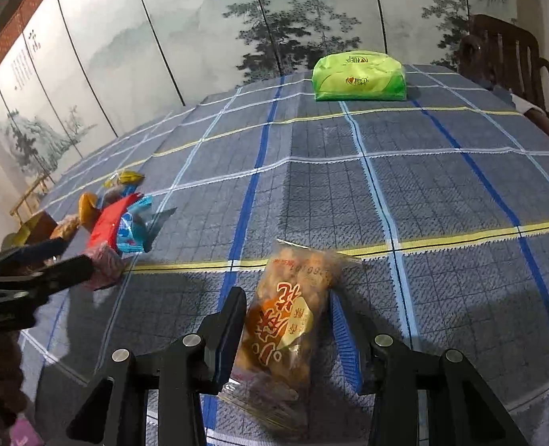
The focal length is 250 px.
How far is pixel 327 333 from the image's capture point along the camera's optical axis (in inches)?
4.44

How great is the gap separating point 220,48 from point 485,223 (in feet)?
3.622

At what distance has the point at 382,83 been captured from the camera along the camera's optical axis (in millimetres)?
269

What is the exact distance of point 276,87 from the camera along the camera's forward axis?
446 mm

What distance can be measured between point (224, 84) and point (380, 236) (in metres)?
1.085

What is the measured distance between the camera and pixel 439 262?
12.1 cm

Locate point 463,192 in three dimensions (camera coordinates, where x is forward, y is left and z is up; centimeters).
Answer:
(14.8, -14.6, 2.5)

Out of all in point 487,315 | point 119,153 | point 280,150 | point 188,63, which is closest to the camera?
point 487,315

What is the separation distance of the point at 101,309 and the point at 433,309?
0.245m

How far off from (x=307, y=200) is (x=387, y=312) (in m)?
0.102

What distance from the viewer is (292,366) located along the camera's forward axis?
0.090 m

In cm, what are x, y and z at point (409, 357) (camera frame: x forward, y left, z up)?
(6.1, -4.2, -4.3)

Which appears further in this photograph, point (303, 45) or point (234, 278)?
point (303, 45)

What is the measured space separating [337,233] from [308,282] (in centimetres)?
5.4

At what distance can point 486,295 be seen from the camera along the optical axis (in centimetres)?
9.5

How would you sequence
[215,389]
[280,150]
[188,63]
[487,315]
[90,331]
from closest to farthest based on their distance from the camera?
[215,389] → [487,315] → [90,331] → [280,150] → [188,63]

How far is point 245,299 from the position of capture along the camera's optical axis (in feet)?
0.363

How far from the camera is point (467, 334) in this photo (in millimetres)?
87

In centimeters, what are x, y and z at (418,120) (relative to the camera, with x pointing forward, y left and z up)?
(23.4, -16.7, 12.1)

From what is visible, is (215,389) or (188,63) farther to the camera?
(188,63)

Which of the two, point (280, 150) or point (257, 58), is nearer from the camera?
point (280, 150)

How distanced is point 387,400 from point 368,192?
15.3cm

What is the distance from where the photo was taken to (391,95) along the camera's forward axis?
0.909 ft
